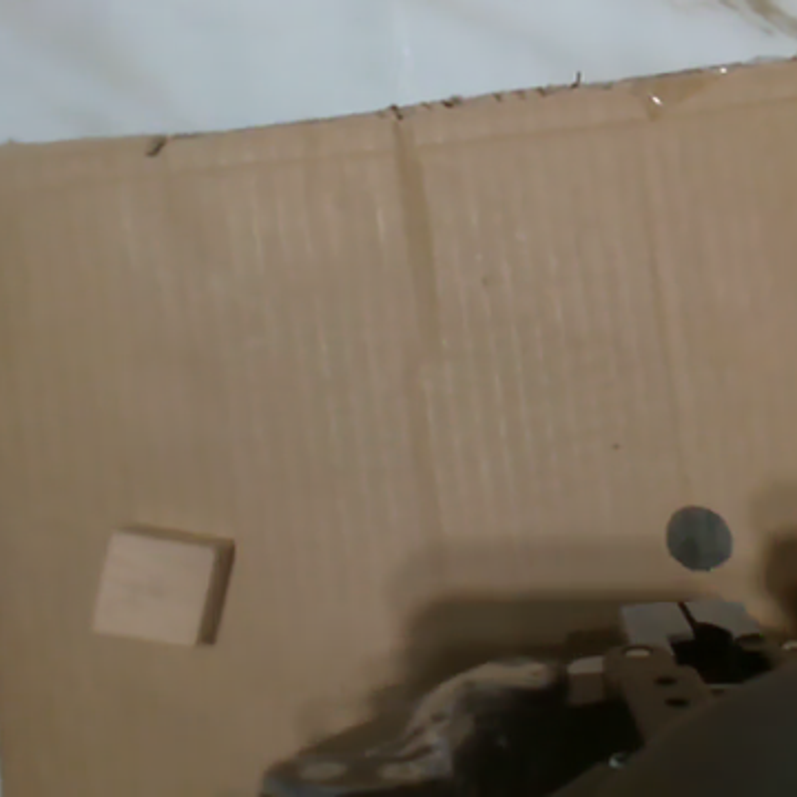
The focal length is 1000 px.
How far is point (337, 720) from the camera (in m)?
0.323
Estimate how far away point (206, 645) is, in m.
0.322
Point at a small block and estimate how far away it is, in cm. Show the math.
Position in the image: (167, 567)
Edges: (100, 576), (222, 595)
Apparent size = √((222 - 100)² + (595 - 576)²) = 123 px
True size ≈ 3.9 cm
Depth = focal length × true size / apparent size = 1000 × 3.9 / 123 = 31.7 cm
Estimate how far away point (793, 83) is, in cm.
34.4
